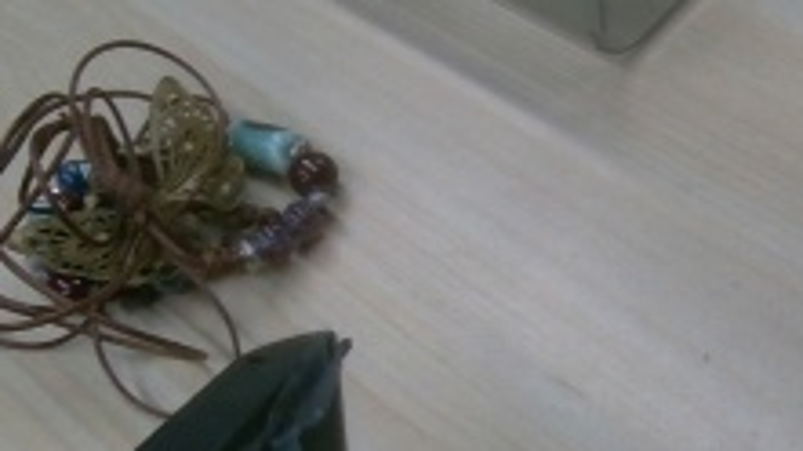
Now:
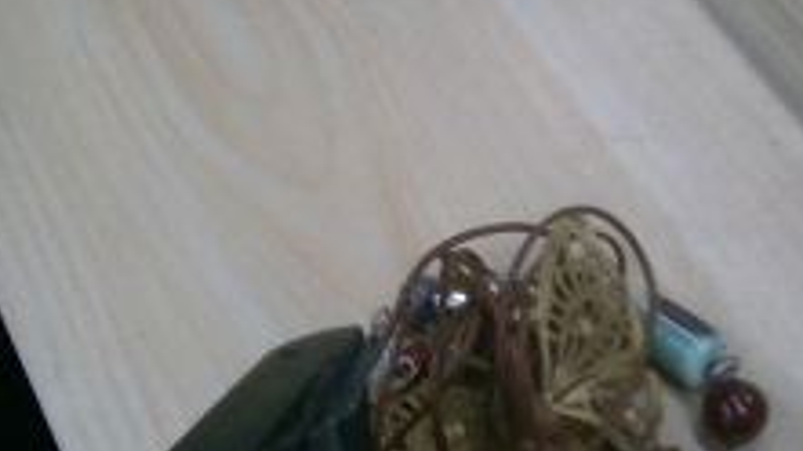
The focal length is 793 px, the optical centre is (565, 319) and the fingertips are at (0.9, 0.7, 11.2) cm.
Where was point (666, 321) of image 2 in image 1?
[248, 131]
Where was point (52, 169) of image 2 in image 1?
out of view
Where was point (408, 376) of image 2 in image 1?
[58, 211]
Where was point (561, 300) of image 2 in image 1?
[168, 137]
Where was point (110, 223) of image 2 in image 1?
out of view
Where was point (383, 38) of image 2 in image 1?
[39, 42]
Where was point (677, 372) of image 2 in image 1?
[267, 165]
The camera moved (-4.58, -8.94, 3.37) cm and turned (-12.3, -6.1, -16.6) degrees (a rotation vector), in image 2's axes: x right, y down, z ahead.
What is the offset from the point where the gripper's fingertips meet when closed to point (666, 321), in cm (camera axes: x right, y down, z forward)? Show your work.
Match in image 1: (248, 131)
Lens distortion: small
Without the rotation = (248, 131) rotated by (12.3, 6.1, 16.6) degrees = (413, -128)
Parallax in y = -128 − 321 = -449 px
Pixels from centre = -128 − 319 = -447 px
Depth = (focal length × move down − pixels from centre × move ahead) ÷ parallax = (793 × (-8.94) − (-447) × 3.37) ÷ (-449) = (-7089.42 − (-1506.39)) ÷ (-449) = -5583.03 ÷ (-449) = 12.4 cm
Right of the camera = (x − centre x) × depth ÷ focal length = (666 − 565) × 12.4 ÷ 793 = 1.6 cm
Down from the camera = (y − centre y) × depth ÷ focal length = (321 − 319) × 12.4 ÷ 793 = 0.0 cm
From the fingertips = (right, down, depth) − fingertips = (1.6, 0.0, 12.4) − (0.9, 0.7, 11.2) = (0.7, -0.7, 1.2) cm
Between the fingers? maybe
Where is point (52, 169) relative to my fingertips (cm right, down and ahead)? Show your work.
Match in image 1: out of view, so can't triangulate
Estimated depth ≈ 15.3 cm
Right of the camera = (x − centre x) × depth ÷ focal length = (52 − 565) × 15.3 ÷ 793 = -9.9 cm
Down from the camera = (y − centre y) × depth ÷ focal length = (169 − 319) × 15.3 ÷ 793 = -2.9 cm
From the fingertips = (right, down, depth) − fingertips = (-9.9, -2.9, 15.3) − (0.9, 0.7, 11.2) = (-10.8, -3.6, 4.1) cm
Between the fingers? no
